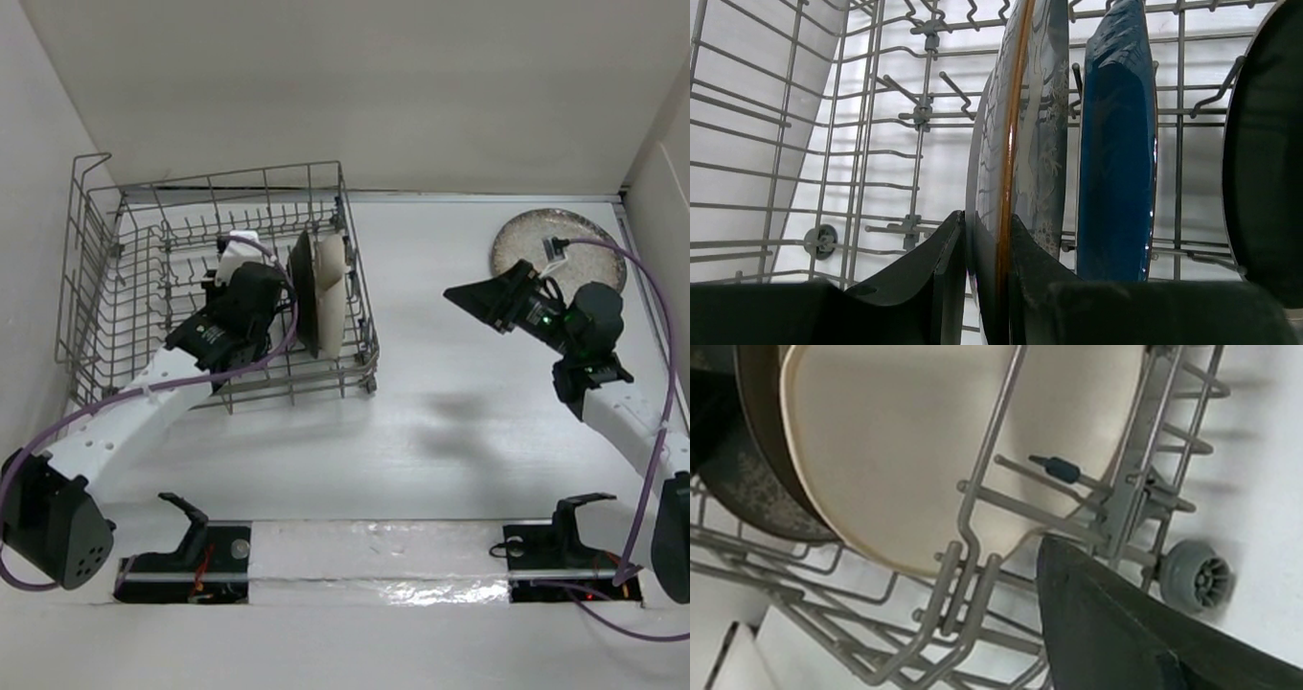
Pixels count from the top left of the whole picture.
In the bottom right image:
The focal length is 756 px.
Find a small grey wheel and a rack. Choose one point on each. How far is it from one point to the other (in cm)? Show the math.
Small grey wheel: at (1193, 572), depth ≈ 34.2 cm
Rack: at (902, 654), depth ≈ 29.1 cm
Offset in the image plane ≈ 13.6 cm
Depth offset = 34.2 − 29.1 = 5.1 cm
Total distance = √(offset in the image plane² + depth offset²) = √(13.6² + 5.1²) = 14.5 cm
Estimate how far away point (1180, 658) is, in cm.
8.5
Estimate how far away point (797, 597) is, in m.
0.435
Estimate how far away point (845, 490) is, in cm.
32.0
